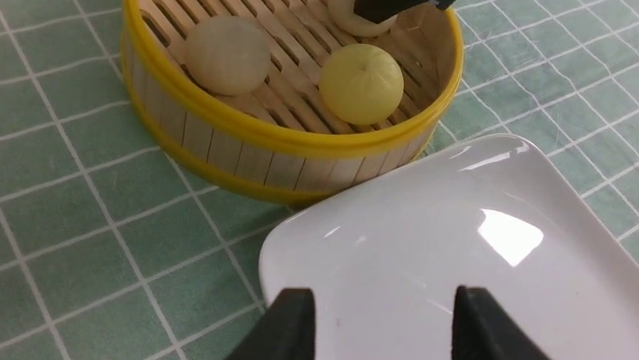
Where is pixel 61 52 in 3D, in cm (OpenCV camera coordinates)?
(-16.8, -8.3, 43.7)

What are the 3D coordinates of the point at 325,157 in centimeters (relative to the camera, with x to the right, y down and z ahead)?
(0.4, -1.3, 37.4)

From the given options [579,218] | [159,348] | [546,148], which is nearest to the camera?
[159,348]

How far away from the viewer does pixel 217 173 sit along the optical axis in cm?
39.9

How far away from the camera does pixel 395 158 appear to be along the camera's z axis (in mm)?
412

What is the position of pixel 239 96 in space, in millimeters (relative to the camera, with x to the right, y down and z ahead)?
(-51, -53, 418)

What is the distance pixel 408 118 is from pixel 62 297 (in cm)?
24.0

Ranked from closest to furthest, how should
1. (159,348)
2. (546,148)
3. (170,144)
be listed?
(159,348)
(170,144)
(546,148)

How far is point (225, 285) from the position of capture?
1.220 ft

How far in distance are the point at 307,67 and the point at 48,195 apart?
181mm

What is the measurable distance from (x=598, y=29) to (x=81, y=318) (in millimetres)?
513

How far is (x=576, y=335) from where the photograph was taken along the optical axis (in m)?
0.40

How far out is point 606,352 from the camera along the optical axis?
401mm

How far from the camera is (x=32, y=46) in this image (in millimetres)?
434

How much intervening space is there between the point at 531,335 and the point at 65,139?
305 mm

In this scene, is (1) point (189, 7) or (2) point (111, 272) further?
(1) point (189, 7)

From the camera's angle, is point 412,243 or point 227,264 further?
point 412,243

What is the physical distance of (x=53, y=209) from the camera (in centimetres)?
37.5

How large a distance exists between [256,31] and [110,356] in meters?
0.21

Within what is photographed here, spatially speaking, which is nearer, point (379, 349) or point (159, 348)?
point (159, 348)

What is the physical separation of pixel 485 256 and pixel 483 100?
146mm

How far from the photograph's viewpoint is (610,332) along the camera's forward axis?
1.343 feet

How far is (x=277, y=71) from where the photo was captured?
440 mm
